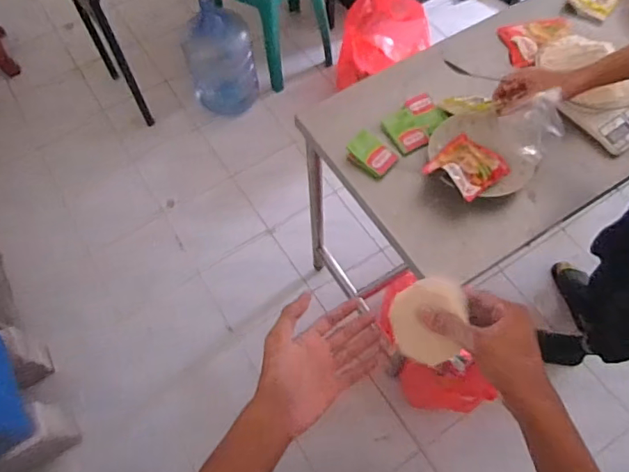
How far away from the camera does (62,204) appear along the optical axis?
188.8 cm

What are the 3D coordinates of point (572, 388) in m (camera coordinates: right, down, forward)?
(0.850, 0.500, 1.607)

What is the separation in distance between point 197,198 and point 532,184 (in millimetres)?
1288

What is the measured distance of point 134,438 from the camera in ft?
5.054

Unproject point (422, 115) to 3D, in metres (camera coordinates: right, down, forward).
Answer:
(0.223, -0.248, 1.005)

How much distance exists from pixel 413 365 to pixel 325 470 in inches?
15.89

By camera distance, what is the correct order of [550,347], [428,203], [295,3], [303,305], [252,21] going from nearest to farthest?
[303,305], [428,203], [550,347], [252,21], [295,3]

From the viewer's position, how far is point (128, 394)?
1.552m

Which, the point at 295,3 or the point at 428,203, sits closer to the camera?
the point at 428,203

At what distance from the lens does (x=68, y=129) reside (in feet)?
6.701

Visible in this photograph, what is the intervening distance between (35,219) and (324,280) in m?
1.122

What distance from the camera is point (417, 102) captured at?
101.7 centimetres

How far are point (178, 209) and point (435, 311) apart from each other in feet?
5.029

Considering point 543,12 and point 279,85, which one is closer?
point 543,12

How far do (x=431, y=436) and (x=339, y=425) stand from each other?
0.277 meters

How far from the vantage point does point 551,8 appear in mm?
1192

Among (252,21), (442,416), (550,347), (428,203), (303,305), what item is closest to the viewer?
(303,305)

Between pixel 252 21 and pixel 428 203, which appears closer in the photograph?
pixel 428 203

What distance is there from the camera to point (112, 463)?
150.1cm

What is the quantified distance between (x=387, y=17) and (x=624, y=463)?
1.732 metres

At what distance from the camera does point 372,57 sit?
178.9cm

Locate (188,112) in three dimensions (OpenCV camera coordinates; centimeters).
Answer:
(-52.3, -51.1, 202.3)

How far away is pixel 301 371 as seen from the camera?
0.495 m
